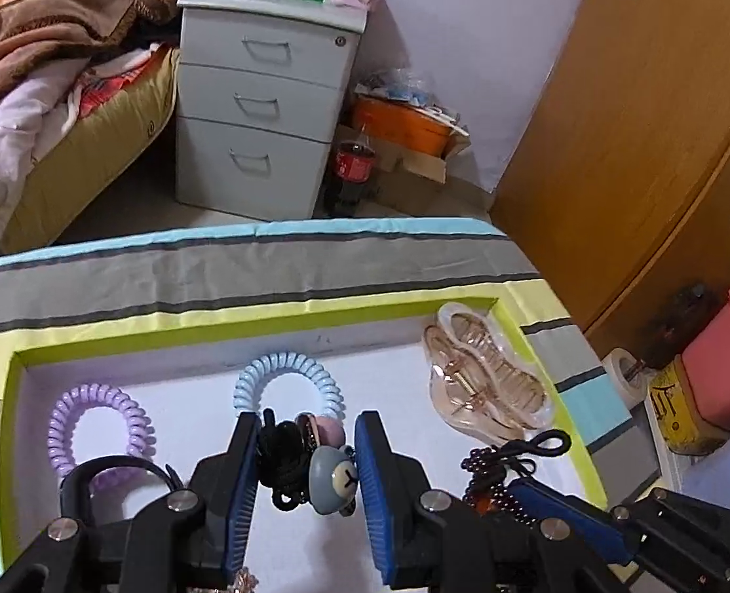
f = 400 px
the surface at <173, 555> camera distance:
55 mm.
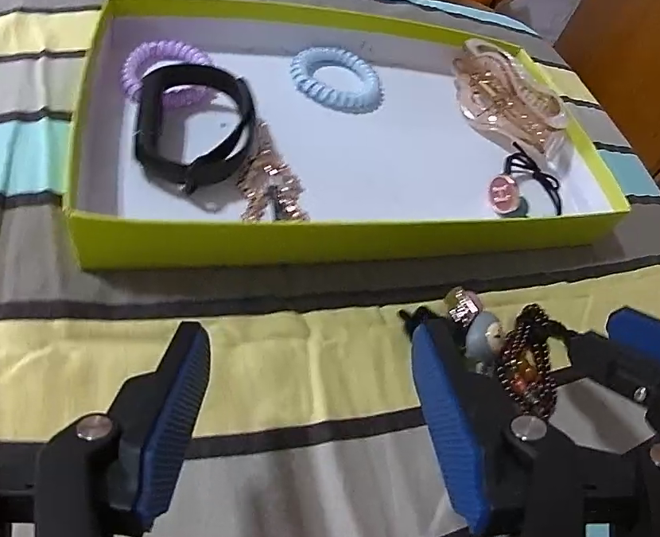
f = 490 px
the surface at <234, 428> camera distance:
159 mm.
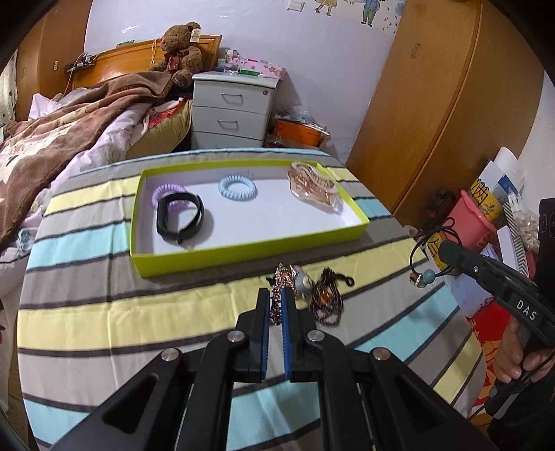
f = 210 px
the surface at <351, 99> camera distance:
1151 mm.
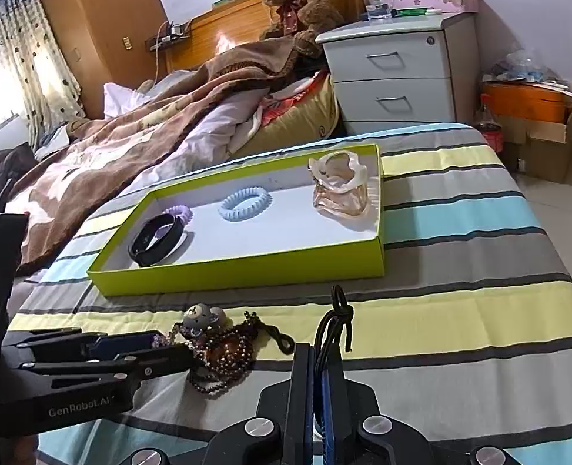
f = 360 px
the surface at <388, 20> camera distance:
975 mm.
